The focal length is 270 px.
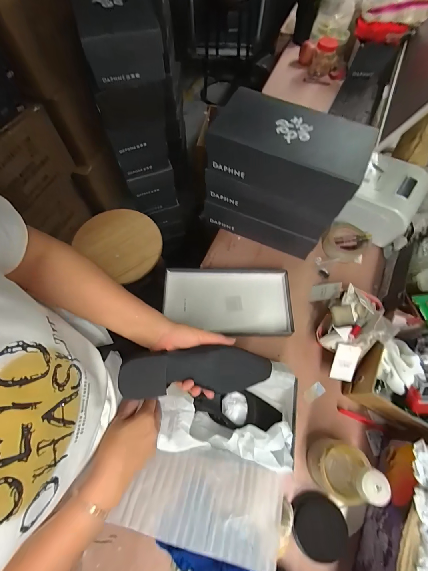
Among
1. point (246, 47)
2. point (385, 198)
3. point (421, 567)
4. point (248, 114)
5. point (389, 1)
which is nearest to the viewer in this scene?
point (421, 567)

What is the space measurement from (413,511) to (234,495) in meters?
0.26

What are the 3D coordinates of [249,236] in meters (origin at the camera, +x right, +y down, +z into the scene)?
(0.100, -0.135, 0.741)

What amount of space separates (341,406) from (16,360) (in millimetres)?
590

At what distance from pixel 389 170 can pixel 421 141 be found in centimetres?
12.5

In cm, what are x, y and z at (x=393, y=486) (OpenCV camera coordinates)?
(30.3, 33.9, 45.1)

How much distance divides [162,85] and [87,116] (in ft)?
1.15

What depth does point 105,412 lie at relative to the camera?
0.38 meters

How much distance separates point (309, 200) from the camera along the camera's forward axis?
21.68 inches

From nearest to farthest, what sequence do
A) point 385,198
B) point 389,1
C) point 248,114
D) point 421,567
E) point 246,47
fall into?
1. point 421,567
2. point 248,114
3. point 385,198
4. point 389,1
5. point 246,47

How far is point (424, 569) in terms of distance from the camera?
35.0 cm

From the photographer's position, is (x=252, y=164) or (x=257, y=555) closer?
(x=257, y=555)

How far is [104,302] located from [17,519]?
0.786 feet

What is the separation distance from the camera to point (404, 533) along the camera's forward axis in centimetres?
37.6

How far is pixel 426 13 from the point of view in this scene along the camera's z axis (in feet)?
3.01

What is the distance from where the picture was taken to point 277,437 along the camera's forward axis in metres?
0.44

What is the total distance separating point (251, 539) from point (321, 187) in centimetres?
58.6

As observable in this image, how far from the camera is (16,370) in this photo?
218 mm

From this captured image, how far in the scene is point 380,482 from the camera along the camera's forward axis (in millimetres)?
363

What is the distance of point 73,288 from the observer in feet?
1.22

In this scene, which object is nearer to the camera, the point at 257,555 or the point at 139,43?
the point at 257,555

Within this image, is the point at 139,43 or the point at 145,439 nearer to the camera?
the point at 145,439

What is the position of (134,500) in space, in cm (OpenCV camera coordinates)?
(-11.8, 31.7, 39.2)
